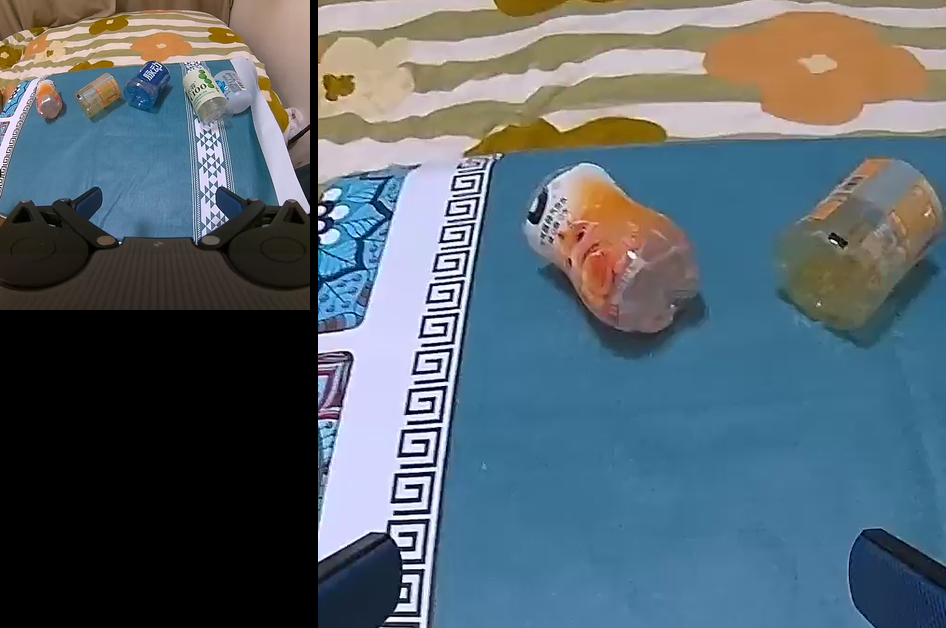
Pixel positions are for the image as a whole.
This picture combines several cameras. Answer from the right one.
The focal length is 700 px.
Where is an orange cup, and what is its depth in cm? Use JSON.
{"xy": [615, 254], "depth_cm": 31.9}
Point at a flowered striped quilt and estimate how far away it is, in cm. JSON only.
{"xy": [639, 11], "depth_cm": 91.6}
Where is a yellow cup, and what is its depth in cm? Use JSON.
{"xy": [863, 241], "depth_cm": 30.7}
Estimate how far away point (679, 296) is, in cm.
34.5
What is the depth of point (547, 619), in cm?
27.8
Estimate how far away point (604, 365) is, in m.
0.35
